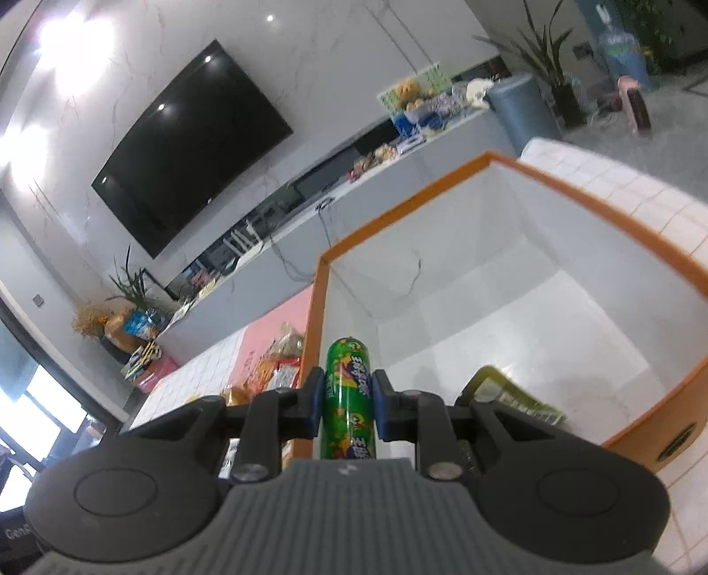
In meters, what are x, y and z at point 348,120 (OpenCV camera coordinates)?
(-0.013, -0.962, 1.605)

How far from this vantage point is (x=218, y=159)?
1.620 m

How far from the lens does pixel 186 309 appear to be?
2.008 metres

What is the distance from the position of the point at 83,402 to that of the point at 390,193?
3.219 metres

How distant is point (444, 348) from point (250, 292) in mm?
1691

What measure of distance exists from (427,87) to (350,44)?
471mm

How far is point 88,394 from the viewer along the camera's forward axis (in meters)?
2.322

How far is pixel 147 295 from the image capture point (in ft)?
7.104

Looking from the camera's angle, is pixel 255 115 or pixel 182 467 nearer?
pixel 182 467

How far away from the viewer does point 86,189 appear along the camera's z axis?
1.751 meters

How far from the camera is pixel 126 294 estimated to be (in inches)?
81.42

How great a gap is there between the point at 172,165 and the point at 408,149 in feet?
4.367

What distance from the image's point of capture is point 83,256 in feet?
6.757

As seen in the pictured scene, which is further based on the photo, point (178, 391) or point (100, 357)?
point (100, 357)

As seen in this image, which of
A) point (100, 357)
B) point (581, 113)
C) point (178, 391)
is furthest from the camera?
point (100, 357)

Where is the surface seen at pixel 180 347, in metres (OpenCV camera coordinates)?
(-1.226, 0.352, 2.139)

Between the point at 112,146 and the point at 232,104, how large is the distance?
38.25 inches

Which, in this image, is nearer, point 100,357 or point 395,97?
point 395,97

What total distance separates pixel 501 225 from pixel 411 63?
159.0 centimetres

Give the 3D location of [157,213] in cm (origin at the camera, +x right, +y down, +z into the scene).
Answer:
(-122.5, -54.0, 179.3)

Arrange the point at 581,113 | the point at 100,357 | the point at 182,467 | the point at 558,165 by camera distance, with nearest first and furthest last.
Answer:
the point at 182,467
the point at 558,165
the point at 581,113
the point at 100,357

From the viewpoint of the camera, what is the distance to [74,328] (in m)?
2.212

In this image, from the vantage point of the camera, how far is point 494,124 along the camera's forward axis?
131.7cm
